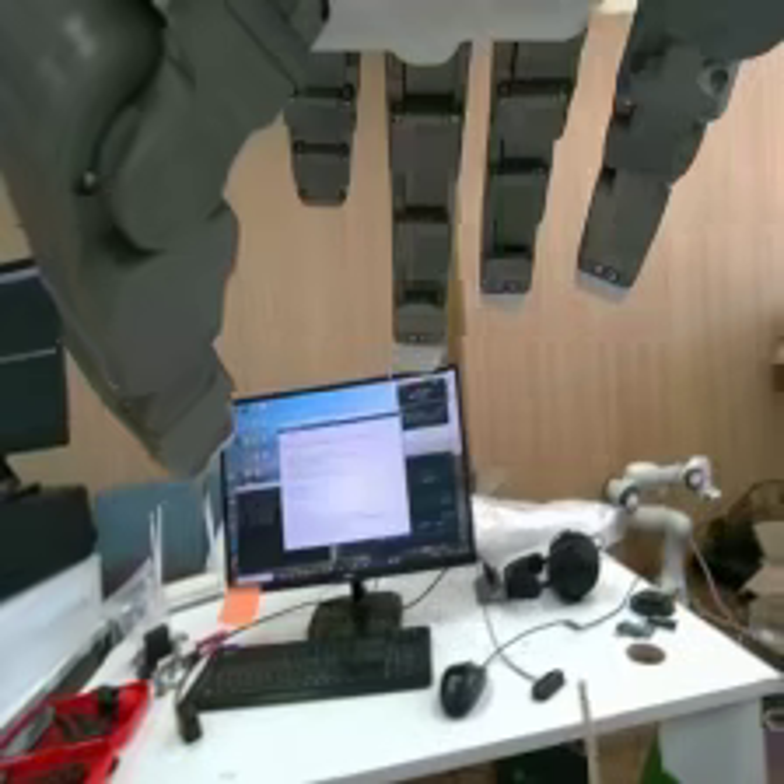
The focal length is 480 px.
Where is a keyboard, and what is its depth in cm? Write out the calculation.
Position in the image: (253, 677)
Edges: (192, 683), (429, 656)
Size in the image = √((429 − 192)² + (683 − 656)²) = 239 px
Actual size ≈ 44.1 cm
Depth = focal length × actual size ÷ size in the image = 480 × 44.1 ÷ 239 = 88.6 cm
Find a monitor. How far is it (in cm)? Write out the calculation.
Position in the image: (355, 484)
Edges: (227, 504), (467, 475)
Size in the image = √((467 − 227)² + (504 − 475)²) = 242 px
Actual size ≈ 53.1 cm
Depth = focal length × actual size ÷ size in the image = 480 × 53.1 ÷ 242 = 105.3 cm
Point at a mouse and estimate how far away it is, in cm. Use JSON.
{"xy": [463, 684], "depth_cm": 75.0}
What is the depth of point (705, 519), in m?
2.843
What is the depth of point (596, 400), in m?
2.681
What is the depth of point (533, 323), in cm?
262.7
